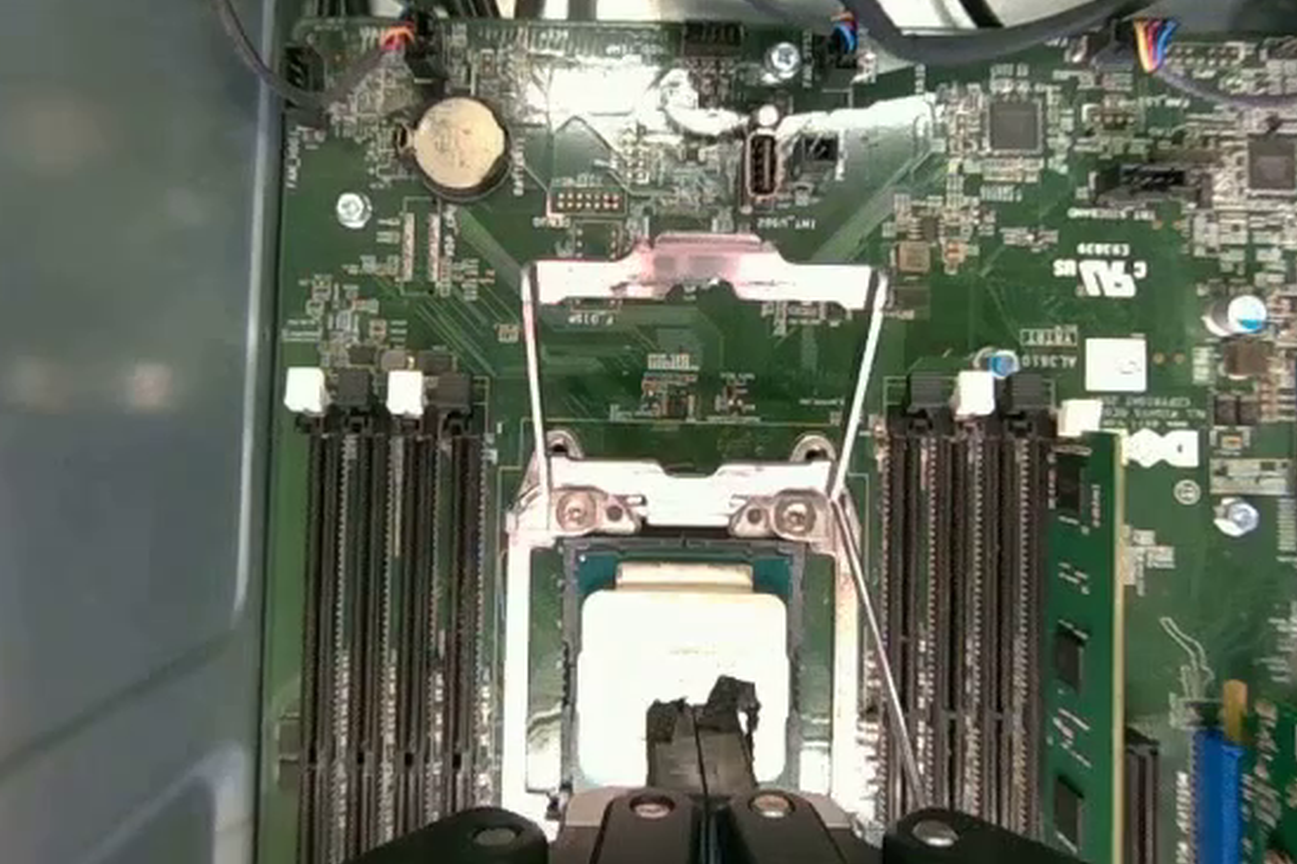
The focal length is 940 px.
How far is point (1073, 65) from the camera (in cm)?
21.0
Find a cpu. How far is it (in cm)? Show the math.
Location: (685, 652)
Edge pixels: (576, 674), (789, 674)
Size in the image = 789 - 576 = 213 px
Physical size ≈ 4.4 cm
Depth = focal length · physical size / size in the image = 940 · 4.4 / 213 = 19.4 cm
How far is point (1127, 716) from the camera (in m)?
0.20
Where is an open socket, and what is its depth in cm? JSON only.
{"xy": [566, 680], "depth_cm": 19.9}
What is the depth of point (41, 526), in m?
0.13
